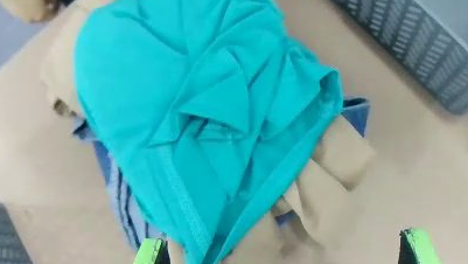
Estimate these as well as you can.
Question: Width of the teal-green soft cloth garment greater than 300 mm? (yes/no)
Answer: No

